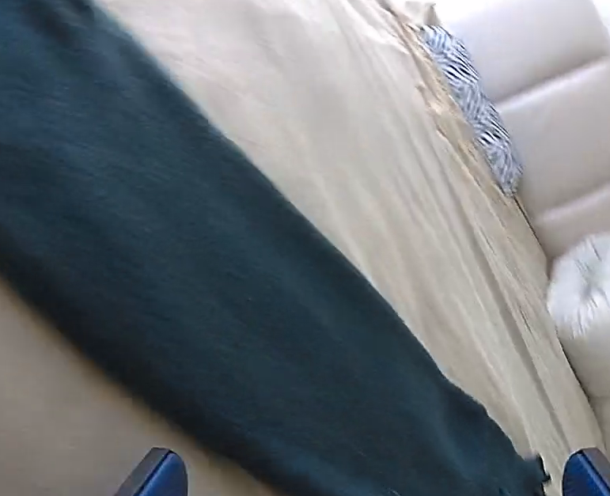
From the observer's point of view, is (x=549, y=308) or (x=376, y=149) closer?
(x=376, y=149)

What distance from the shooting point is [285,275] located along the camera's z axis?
20.7 cm

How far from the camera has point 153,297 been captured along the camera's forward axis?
5.57 inches

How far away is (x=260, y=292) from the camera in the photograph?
0.189m

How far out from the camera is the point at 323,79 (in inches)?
14.54

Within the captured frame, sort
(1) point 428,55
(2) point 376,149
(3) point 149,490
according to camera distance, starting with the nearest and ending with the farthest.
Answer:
(3) point 149,490 < (2) point 376,149 < (1) point 428,55

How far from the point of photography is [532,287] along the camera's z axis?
1.137 meters

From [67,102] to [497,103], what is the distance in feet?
5.657

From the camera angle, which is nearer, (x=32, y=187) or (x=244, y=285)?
(x=32, y=187)

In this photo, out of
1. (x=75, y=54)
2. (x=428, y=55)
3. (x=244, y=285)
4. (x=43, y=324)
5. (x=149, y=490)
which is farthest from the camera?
(x=428, y=55)

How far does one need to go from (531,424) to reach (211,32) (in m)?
0.577

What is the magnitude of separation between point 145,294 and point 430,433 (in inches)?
7.81

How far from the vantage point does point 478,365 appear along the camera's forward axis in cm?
43.1

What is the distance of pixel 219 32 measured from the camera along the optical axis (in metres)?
0.256

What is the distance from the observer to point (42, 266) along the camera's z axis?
11.3 cm

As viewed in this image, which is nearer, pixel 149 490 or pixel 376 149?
pixel 149 490

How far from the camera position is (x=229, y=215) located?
0.189 m

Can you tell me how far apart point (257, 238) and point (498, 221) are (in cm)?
94.9

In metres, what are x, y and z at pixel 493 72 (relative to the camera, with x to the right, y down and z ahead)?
(0.643, -0.644, 1.563)

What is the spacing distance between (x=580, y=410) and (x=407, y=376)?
3.458 ft

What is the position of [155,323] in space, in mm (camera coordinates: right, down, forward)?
(-45, 21, 139)

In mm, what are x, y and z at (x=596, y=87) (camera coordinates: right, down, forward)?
(1036, -630, 1487)

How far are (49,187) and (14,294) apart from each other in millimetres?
31
